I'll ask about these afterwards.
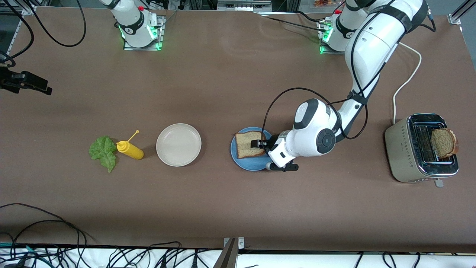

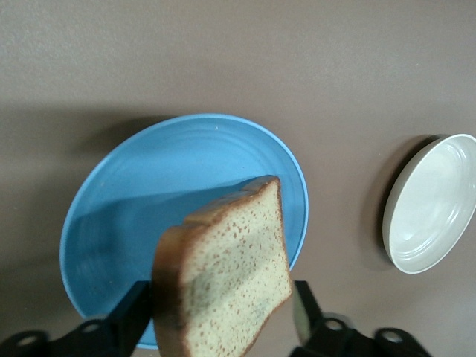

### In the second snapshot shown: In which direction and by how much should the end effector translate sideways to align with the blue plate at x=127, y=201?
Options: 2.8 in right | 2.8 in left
2.8 in left

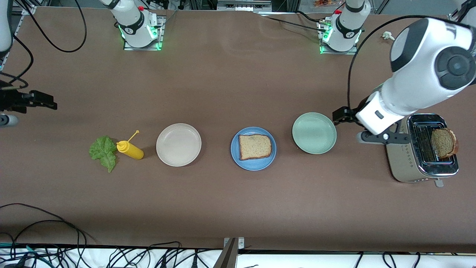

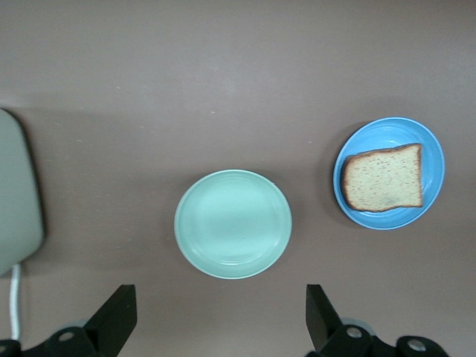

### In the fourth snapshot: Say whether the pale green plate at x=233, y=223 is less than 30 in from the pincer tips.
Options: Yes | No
Yes

